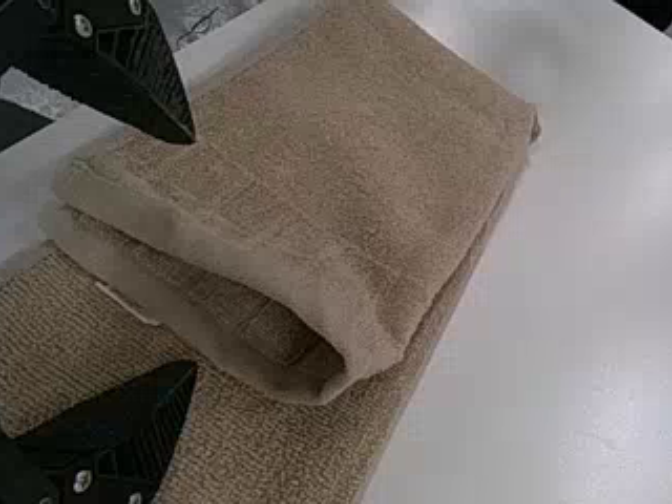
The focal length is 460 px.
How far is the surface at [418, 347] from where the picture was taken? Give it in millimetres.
217 millimeters

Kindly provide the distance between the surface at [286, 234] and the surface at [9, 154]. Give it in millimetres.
128 millimeters

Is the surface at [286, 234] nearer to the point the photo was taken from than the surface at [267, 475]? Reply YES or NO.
NO

